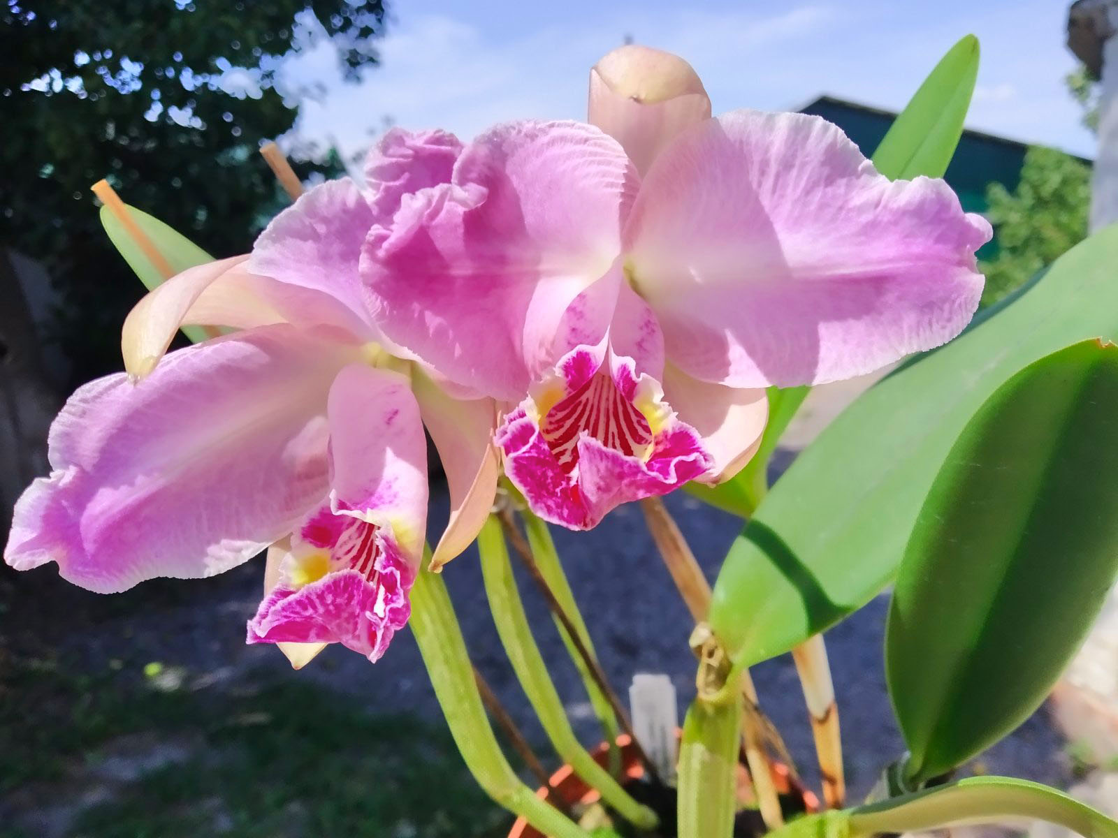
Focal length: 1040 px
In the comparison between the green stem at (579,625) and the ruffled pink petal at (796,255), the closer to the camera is the ruffled pink petal.
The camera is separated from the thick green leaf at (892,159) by 332 mm.
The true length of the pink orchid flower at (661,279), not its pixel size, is 137 mm.
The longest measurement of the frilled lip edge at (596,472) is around 43 mm.
